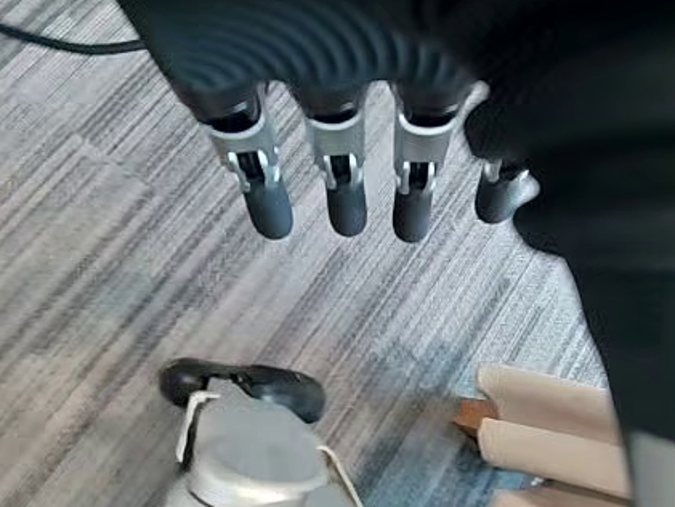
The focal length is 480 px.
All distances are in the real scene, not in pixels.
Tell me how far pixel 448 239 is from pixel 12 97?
0.56 metres

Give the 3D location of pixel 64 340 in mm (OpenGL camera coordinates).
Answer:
(-309, -101, -566)

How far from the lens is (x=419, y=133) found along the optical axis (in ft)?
0.48

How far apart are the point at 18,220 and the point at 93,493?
321 mm

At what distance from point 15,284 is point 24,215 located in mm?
79

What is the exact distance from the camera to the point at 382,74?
86mm

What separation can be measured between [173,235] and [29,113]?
0.21 metres

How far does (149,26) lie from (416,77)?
0.04m

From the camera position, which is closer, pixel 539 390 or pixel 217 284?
pixel 539 390

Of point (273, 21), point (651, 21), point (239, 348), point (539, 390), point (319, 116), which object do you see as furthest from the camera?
point (239, 348)

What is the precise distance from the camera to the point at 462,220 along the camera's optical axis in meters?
0.71

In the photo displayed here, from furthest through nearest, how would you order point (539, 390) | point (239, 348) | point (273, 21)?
1. point (239, 348)
2. point (539, 390)
3. point (273, 21)

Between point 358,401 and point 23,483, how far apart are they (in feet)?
1.27

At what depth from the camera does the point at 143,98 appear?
25.06 inches

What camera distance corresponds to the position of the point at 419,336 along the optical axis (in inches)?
25.88

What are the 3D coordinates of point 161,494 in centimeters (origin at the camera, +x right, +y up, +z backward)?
(-20.7, -28.5, -56.2)

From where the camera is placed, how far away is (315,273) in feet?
2.10

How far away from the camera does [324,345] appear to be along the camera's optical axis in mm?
627

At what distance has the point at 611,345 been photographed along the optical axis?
66 millimetres

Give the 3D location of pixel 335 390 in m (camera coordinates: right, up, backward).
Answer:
(-0.002, -0.179, -0.618)

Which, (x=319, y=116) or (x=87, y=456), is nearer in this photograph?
(x=319, y=116)

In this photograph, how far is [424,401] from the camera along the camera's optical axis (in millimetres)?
640

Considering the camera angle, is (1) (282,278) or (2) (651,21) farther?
(1) (282,278)
